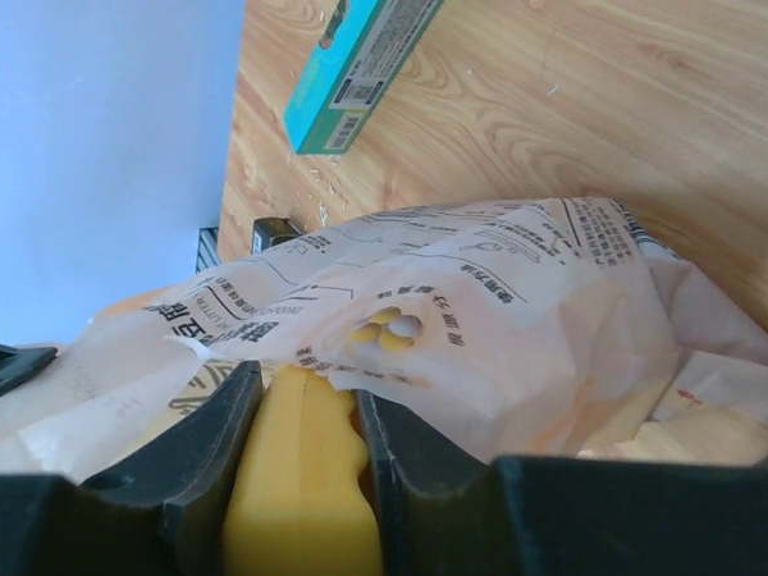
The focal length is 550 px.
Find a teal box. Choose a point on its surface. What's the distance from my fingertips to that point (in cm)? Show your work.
Where the fingertips would meet: pixel (282, 371), depth ≈ 14.9 cm
Teal box: pixel (375, 28), depth ≈ 35.1 cm
Ahead = object depth − fingertip depth = 35.1 − 14.9 = 20.2 cm
Right of the fingertips ≈ 5.2 cm
Down from the fingertips ≈ -19.5 cm
Total distance = √(ahead² + right² + down²) = √(20.2² + 5.2² + (-19.5)²) = 28.6 cm
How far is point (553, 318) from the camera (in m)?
0.18
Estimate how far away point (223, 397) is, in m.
0.11
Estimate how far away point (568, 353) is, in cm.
17.3
